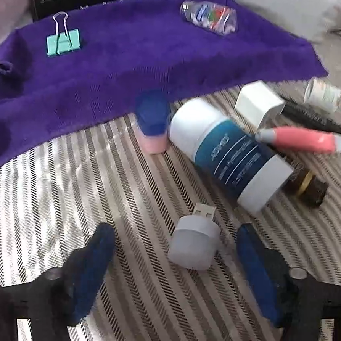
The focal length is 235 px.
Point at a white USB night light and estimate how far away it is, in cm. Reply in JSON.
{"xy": [194, 242], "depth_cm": 10.6}
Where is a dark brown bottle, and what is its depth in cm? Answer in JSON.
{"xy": [309, 186], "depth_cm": 13.4}
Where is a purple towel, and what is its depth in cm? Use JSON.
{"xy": [118, 73], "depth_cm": 15.3}
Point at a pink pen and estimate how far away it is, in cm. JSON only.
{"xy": [300, 138], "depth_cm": 14.9}
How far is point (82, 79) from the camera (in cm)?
14.7
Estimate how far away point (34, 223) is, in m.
0.125
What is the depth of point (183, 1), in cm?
29.5
